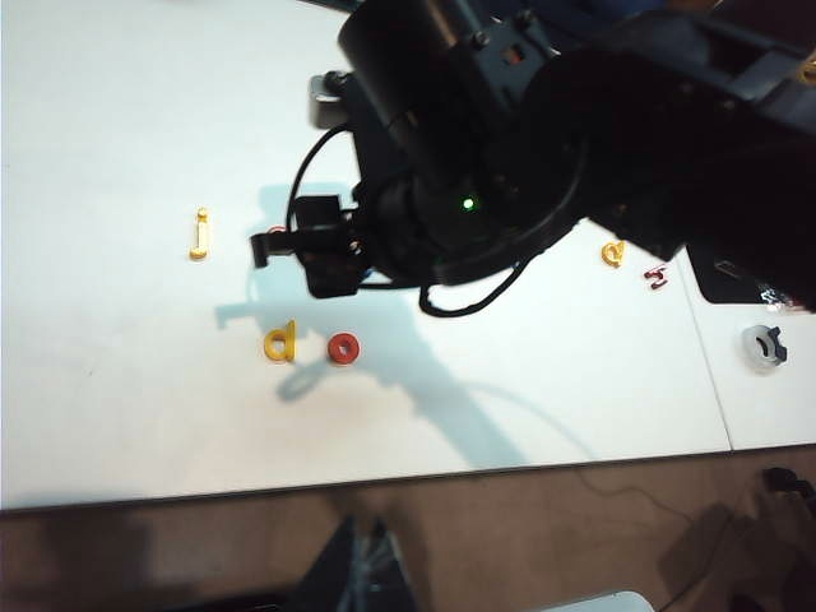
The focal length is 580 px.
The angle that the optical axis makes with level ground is 59 degrees.
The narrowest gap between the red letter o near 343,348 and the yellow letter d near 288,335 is 1 inch.
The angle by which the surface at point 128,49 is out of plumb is 90 degrees.
